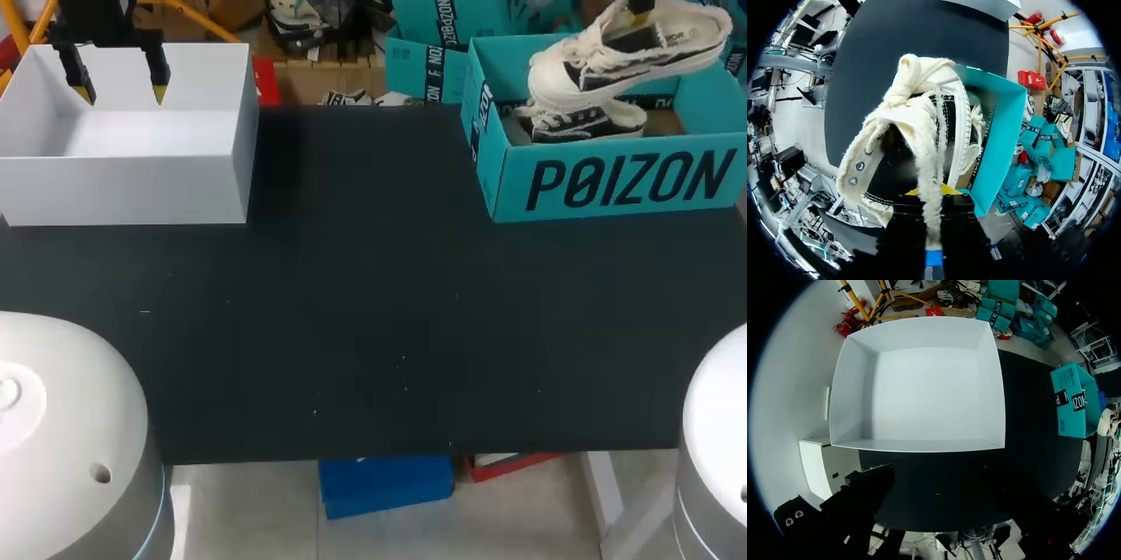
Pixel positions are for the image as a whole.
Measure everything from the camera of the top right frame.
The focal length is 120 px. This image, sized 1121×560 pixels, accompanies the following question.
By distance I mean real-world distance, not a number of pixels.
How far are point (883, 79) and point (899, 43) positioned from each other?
0.140 metres

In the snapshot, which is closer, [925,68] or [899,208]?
[899,208]

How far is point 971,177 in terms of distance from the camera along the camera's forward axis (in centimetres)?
44.1

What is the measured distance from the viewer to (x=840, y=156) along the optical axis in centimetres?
40.1

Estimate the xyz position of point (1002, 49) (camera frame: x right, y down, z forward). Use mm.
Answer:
(264, -351, 330)

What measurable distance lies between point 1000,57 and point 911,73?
0.438m

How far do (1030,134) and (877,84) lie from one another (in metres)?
1.262

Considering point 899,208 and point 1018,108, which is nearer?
point 899,208

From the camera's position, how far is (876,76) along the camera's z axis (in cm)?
33.6

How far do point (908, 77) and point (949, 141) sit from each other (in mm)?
73

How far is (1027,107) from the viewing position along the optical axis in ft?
3.610

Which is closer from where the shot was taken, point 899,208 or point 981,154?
point 899,208

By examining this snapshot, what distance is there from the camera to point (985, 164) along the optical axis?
38.0 centimetres

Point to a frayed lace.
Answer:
[932, 192]

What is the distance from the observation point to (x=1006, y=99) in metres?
0.304

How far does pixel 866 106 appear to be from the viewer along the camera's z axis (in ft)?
1.185

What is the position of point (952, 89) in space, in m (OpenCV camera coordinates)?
(0.018, -0.051, 0.118)

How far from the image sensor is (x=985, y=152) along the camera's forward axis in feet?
1.274
